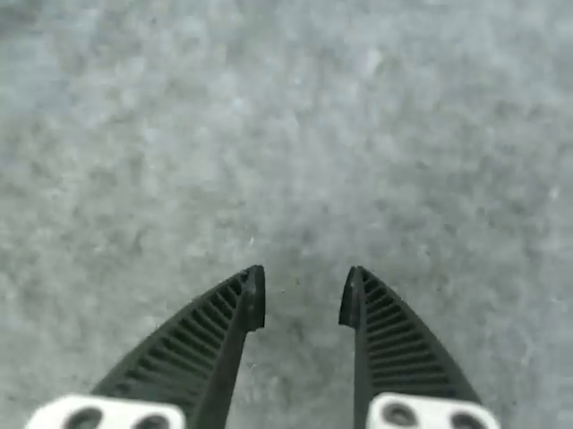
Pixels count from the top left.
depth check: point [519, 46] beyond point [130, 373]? yes
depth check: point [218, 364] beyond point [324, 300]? no
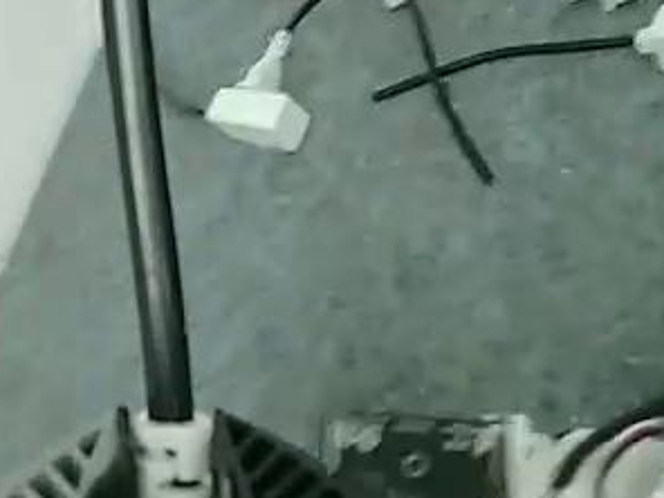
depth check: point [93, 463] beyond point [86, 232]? no
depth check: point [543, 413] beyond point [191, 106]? no
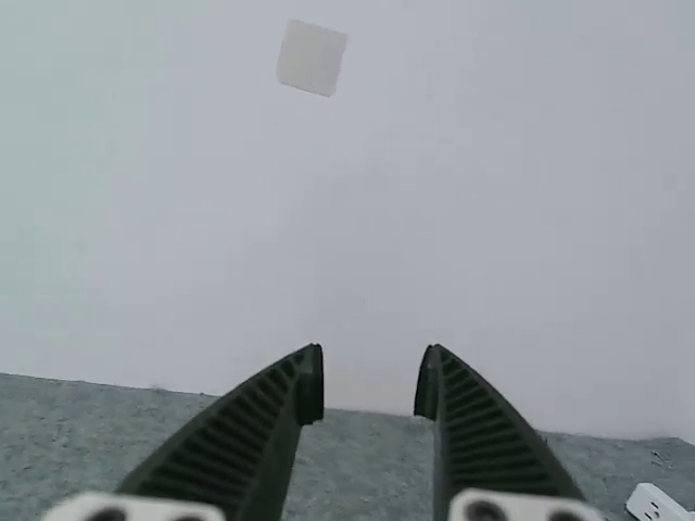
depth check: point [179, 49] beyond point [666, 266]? no
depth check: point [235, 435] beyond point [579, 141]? no
